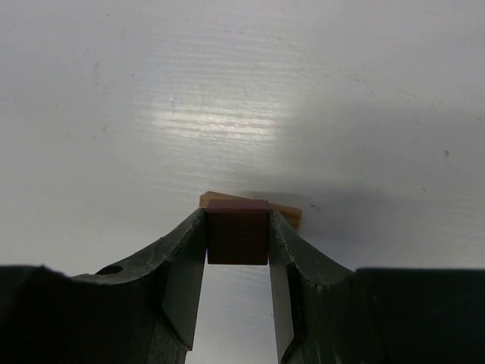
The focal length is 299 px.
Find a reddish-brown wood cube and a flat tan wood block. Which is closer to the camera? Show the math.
Reddish-brown wood cube: at (237, 234), depth ~ 14.9 cm
Flat tan wood block: at (291, 213), depth ~ 17.8 cm
Comparison: 14.9 < 17.8
Closer: reddish-brown wood cube
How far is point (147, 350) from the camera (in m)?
0.071
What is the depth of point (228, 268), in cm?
19.3
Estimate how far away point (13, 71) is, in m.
0.198
